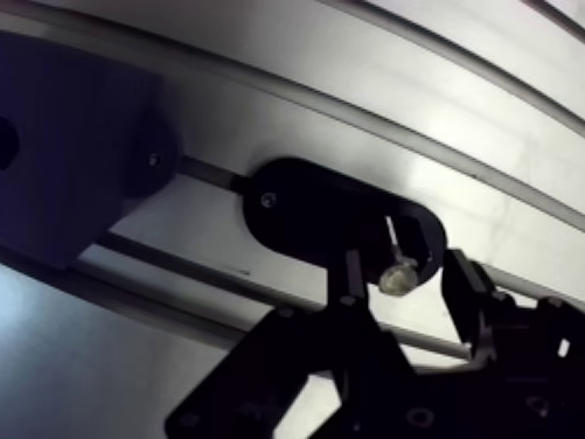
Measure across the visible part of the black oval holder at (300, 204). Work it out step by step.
Real span ≈ 4.5 cm
Opposite edges: (321, 268), (354, 179)
Span in pixels = √((354 - 321)² + (268 - 179)²) = 95 px
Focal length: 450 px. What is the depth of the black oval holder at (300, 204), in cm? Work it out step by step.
Distance from the camera = focal length · real span / span in pixels = 450 · 4.5 / 95 = 21.3 cm
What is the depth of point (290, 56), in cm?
19.7
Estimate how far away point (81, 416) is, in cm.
22.7
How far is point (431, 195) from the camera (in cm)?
22.2
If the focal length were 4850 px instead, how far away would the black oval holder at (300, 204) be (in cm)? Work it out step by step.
Distance from the camera = focal length · real span / span in pixels = 4850 · 4.5 / 95 = 229.7 cm
